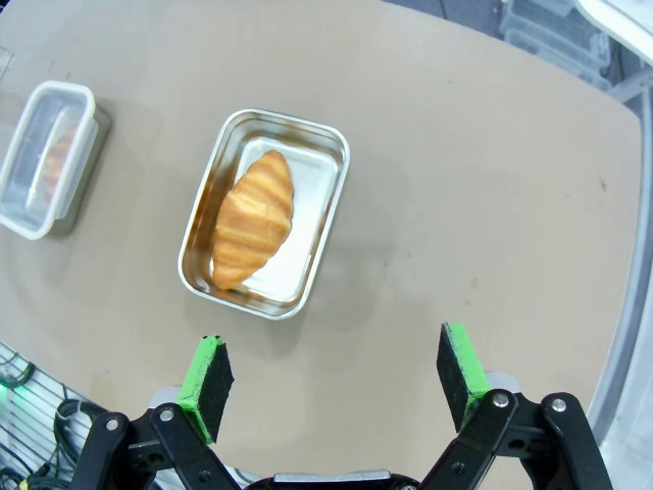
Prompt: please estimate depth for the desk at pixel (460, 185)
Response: 38.1 cm

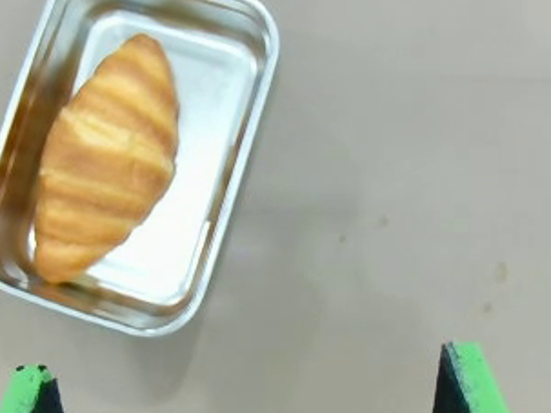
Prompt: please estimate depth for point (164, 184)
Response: 35.5 cm

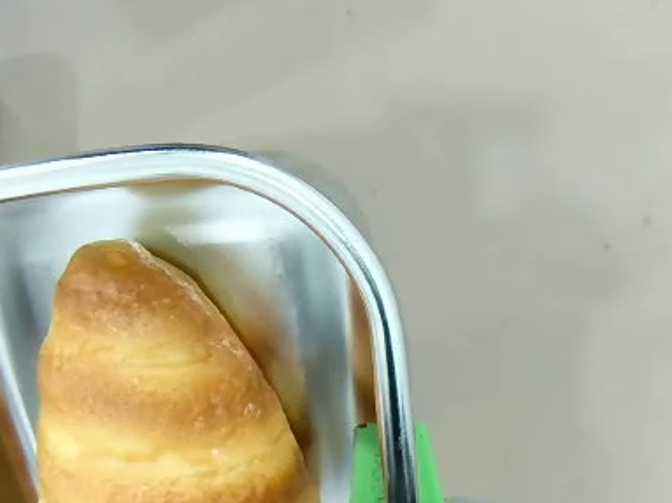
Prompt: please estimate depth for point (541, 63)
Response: 31.6 cm

